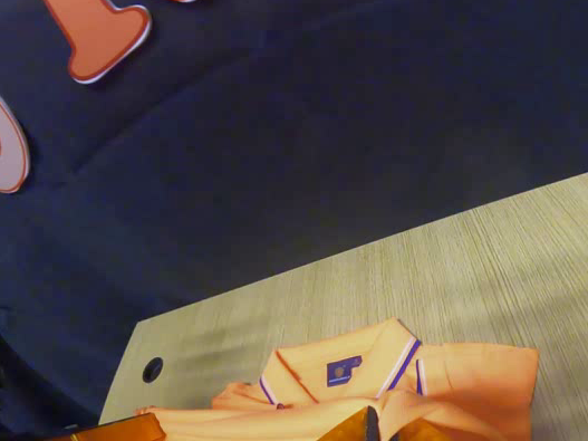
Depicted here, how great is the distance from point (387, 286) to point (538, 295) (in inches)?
6.03

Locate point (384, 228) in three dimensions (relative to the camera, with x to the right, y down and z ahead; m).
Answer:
(0.106, 0.010, 0.409)

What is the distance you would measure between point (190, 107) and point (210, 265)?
0.797 feet

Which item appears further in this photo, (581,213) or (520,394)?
(581,213)

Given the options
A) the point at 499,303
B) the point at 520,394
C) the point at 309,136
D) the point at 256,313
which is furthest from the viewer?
the point at 256,313

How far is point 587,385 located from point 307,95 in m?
0.34

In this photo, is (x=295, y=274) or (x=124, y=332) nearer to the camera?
(x=295, y=274)

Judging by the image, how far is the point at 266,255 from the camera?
45.2cm

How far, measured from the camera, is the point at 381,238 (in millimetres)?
420

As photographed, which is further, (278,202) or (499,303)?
(278,202)

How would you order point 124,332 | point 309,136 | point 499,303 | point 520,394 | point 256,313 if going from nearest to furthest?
point 520,394, point 499,303, point 309,136, point 256,313, point 124,332

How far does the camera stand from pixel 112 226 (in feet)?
1.39

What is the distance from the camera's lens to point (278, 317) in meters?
0.40

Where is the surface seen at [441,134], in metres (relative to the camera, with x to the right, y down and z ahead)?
(0.137, -0.098, 0.315)

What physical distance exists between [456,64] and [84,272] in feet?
1.93

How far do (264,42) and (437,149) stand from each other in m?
0.20

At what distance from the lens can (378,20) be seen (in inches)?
9.63

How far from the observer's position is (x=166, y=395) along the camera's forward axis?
15.60 inches

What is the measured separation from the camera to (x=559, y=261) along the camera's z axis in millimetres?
247

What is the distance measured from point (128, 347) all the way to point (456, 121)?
0.64 metres

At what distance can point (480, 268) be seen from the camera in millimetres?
297

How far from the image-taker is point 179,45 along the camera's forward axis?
266 millimetres

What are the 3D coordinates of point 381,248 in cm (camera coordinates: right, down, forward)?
(10.2, 3.7, 40.8)
